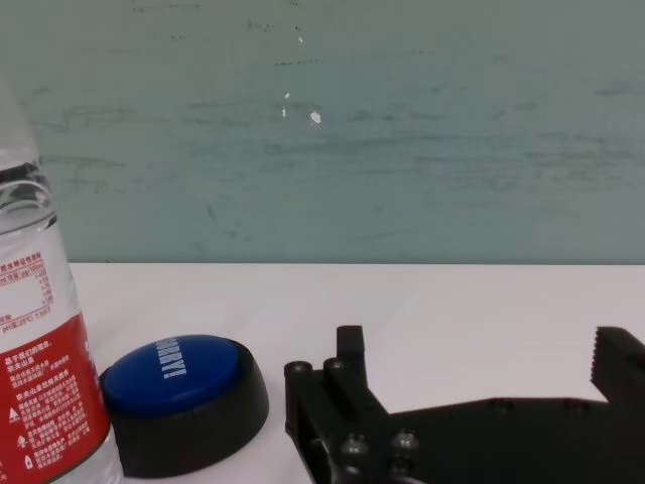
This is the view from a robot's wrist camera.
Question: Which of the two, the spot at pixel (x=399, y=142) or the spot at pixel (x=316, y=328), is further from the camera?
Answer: the spot at pixel (x=399, y=142)

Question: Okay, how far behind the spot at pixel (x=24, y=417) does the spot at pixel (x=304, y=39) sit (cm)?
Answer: 25.1 cm

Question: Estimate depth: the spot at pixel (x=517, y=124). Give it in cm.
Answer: 44.3 cm

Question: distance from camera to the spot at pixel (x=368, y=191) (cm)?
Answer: 49.0 cm

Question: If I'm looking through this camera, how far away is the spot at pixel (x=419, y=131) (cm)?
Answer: 46.3 cm

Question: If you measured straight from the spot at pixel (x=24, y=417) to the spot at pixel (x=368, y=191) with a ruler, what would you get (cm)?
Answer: 32.8 cm

